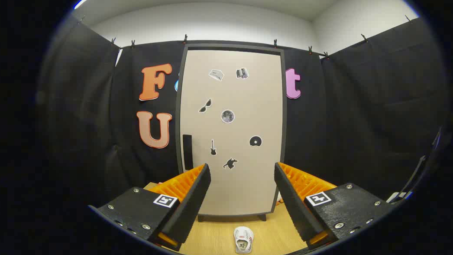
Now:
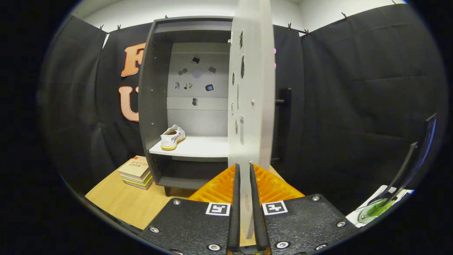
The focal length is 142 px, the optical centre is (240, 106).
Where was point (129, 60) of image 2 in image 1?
[148, 82]
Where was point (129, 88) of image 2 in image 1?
[149, 114]
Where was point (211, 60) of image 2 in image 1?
hidden
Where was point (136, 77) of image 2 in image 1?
[156, 103]
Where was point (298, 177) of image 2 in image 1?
hidden
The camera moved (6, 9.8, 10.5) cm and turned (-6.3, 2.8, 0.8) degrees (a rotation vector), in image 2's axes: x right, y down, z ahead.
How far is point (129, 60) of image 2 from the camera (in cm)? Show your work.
In image 1: (148, 82)
Lens distortion: too large to triangulate
Depth ≈ 79.3 cm
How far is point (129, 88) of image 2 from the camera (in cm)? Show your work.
In image 1: (149, 114)
Lens distortion: too large to triangulate
Depth ≈ 79.1 cm
